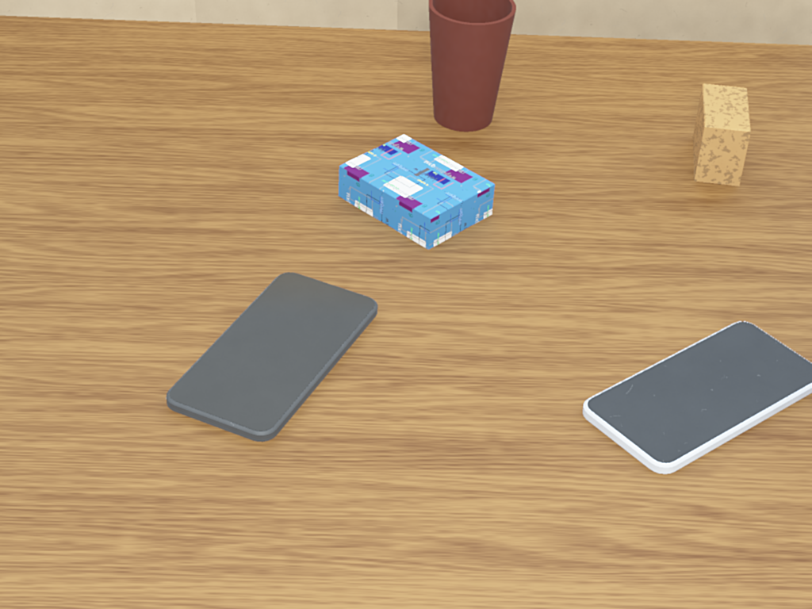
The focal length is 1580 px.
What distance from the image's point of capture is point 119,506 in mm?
886

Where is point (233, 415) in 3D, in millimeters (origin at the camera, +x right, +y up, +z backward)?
(-103, -66, -940)

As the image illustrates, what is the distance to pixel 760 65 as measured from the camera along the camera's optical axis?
1.35 metres

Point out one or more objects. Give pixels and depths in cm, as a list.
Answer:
- cup (468, 59): 118.8 cm

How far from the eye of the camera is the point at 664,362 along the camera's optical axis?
1.00m

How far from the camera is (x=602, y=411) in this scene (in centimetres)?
96.1

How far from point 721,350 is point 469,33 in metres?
0.32

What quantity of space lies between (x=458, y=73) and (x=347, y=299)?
248 mm

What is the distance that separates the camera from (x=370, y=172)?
3.702 feet

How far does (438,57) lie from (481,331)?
267 millimetres

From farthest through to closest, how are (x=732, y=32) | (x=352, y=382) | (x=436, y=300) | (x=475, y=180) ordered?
(x=732, y=32) → (x=475, y=180) → (x=436, y=300) → (x=352, y=382)

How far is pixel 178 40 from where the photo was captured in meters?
1.33

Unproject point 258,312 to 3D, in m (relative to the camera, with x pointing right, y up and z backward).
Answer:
(-0.096, -0.005, -1.022)

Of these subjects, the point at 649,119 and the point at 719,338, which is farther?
the point at 649,119

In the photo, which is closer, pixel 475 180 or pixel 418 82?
pixel 475 180

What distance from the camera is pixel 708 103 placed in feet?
3.90

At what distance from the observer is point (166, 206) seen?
112.9 centimetres

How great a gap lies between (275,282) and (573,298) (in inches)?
7.92
